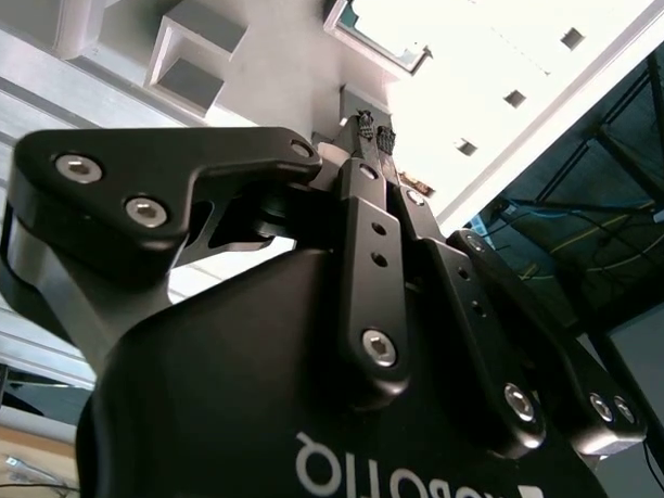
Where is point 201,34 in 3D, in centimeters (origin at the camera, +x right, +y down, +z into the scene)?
(-6.1, -10.1, 20.0)

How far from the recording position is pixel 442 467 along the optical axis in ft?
0.23

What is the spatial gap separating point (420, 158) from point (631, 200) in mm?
1295

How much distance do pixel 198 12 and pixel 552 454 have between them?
233mm

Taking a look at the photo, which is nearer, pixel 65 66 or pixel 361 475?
pixel 361 475

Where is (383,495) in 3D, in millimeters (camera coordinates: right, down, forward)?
(7, 36, 62)

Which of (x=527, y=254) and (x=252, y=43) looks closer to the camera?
(x=252, y=43)

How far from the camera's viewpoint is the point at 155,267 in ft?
0.24

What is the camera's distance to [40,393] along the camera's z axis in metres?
1.79

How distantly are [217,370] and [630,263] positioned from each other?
5.546 feet

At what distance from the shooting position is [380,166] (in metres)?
0.15

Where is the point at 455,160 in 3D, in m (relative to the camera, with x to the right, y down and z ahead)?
(0.081, -0.059, 0.285)

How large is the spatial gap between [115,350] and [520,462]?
7.2 cm

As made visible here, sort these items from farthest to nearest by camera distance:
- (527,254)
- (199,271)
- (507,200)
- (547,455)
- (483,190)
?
(527,254), (507,200), (199,271), (483,190), (547,455)

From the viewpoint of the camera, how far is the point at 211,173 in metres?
0.09

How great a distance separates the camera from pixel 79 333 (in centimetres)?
7.4

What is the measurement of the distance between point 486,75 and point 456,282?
19.4cm

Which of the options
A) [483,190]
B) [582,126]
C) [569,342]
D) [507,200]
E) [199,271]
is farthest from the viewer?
[507,200]

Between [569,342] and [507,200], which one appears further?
[507,200]

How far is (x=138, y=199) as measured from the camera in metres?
0.08

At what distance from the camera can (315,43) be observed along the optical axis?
0.23m

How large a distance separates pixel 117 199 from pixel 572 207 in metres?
1.36

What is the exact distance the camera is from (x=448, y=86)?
0.25 m
